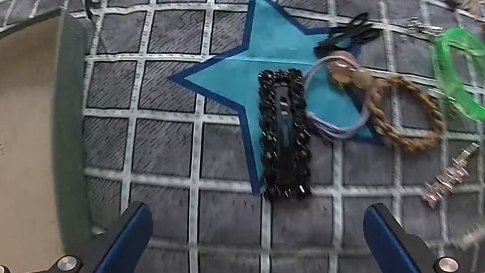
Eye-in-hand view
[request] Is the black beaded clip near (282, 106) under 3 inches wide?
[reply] yep
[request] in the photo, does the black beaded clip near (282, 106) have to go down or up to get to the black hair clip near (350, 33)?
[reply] up
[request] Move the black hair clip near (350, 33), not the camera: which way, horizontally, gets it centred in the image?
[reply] left
